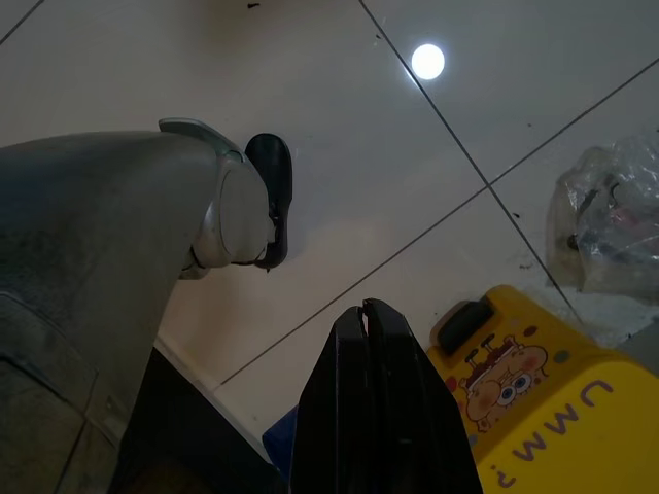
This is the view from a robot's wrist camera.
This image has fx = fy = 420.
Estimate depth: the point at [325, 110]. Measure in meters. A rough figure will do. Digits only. 0.59
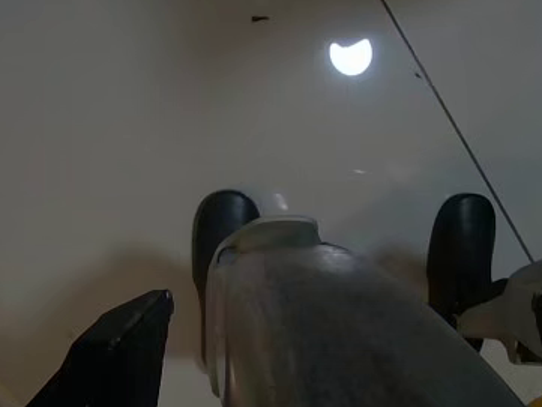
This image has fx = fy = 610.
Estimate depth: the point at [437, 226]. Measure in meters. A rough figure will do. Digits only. 0.64
